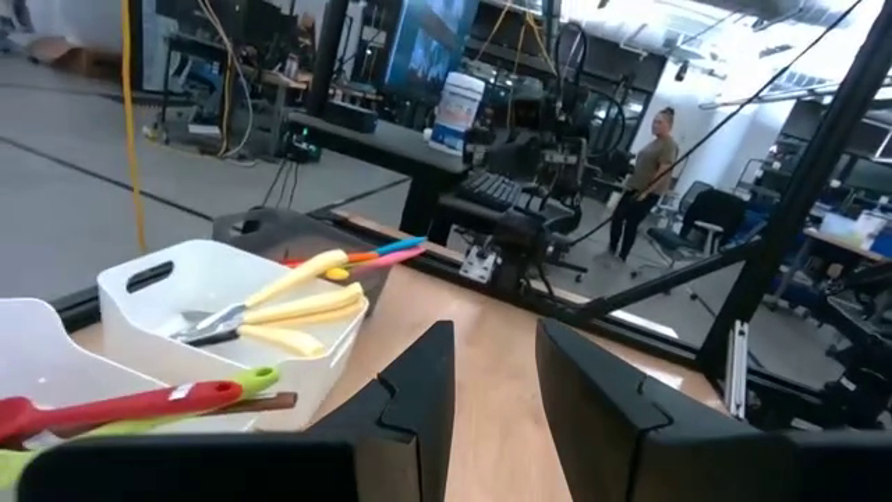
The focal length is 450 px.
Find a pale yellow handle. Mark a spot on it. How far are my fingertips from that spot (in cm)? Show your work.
Where the fingertips would meet: at (491, 334), depth ≈ 11.0 cm
Pale yellow handle: at (326, 260), depth ≈ 45.8 cm
Forward = object depth - fingertip depth = 45.8 - 11.0 = 34.8 cm
Right of the fingertips ≈ -13.4 cm
Down from the fingertips ≈ -1.5 cm
Total distance = √(forward² + right² + down²) = √(34.8² + (-13.4)² + (-1.5)²) = 37.3 cm
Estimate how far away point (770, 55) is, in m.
4.107
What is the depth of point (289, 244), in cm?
63.6
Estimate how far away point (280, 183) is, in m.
3.915
